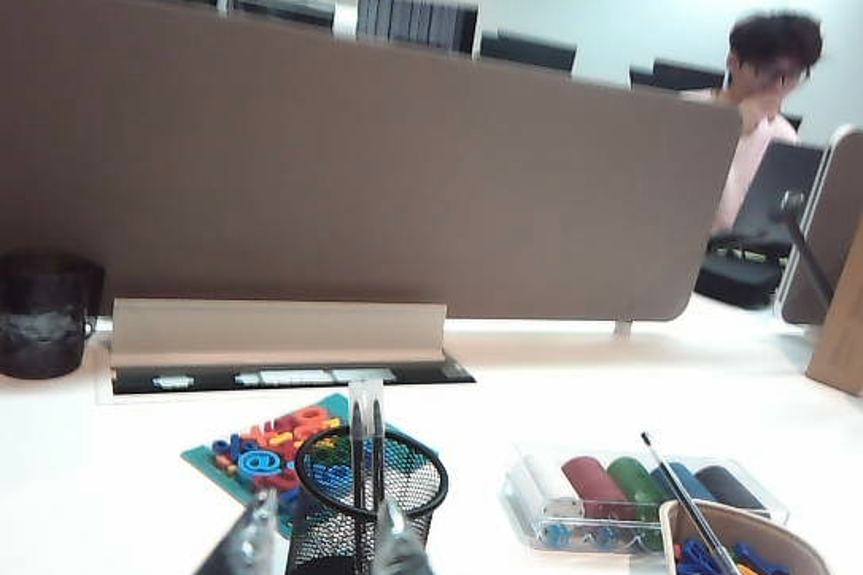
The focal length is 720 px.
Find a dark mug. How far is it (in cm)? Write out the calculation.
Location: (40, 315)
Endpoints: (48, 379), (51, 252)
Size in pixels = √((51 − 48)² + (379 − 252)²) = 127 px
Actual size ≈ 11.5 cm
Depth = focal length × actual size / size in pixels = 720 × 11.5 / 127 = 65.2 cm
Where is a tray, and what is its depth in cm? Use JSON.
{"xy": [779, 545], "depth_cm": 52.0}
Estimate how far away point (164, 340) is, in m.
0.729
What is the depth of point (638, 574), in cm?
52.1
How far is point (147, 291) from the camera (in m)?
0.744
